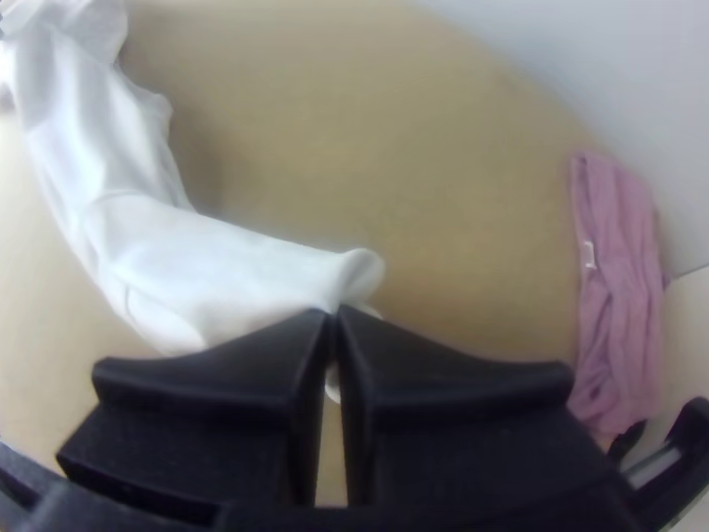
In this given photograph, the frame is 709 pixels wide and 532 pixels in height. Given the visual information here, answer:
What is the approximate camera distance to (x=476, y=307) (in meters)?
0.254

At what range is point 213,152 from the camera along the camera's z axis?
0.802 ft

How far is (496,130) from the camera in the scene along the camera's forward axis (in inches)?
11.97

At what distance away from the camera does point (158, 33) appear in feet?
0.864

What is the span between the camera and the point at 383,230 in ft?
0.837

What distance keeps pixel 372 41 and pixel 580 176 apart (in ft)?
0.887

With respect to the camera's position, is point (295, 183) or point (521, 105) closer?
point (295, 183)

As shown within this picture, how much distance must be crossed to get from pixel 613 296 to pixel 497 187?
6.27 inches

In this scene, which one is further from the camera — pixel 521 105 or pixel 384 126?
pixel 521 105

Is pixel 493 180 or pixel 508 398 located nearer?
pixel 508 398

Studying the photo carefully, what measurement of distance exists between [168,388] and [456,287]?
0.239 meters

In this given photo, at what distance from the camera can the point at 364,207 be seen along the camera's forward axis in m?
0.257

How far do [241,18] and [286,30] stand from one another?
0.192 ft

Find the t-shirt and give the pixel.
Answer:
[159,257]

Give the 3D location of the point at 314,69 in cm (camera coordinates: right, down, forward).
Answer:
(-3.7, -18.6, 28.2)

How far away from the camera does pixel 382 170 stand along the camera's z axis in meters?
0.267

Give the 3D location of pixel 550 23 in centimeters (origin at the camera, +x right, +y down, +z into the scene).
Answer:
(29.3, -33.3, 32.9)

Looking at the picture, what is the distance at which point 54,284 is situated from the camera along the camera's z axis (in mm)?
193
